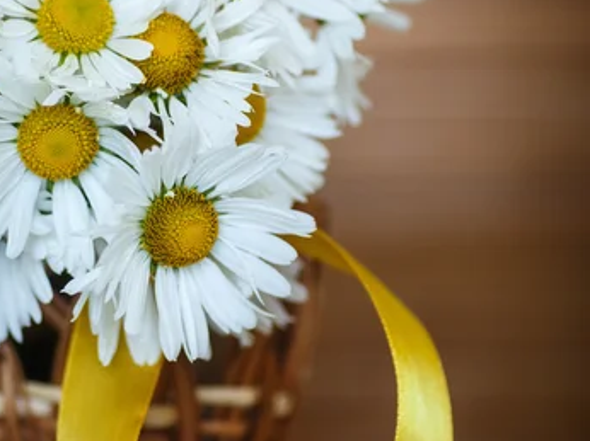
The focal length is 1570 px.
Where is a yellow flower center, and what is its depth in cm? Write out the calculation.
Location: (171, 55)
Edge pixels: (169, 92), (174, 14)
Apparent size = sqrt((174 - 169)**2 + (92 - 14)**2) = 78 px
True size ~ 2.4 cm
Depth = focal length * true size / apparent size = 1570 * 2.4 / 78 = 48.3 cm
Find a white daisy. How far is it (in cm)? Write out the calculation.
Location: (188, 251)
Edge pixels: (106, 363), (263, 148)
Apparent size = sqrt((263 - 106)**2 + (363 - 148)**2) = 266 px
True size ~ 7.9 cm
Depth = focal length * true size / apparent size = 1570 * 7.9 / 266 = 46.6 cm
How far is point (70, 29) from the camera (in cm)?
46.6
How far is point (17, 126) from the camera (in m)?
0.473
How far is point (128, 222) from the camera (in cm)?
46.1
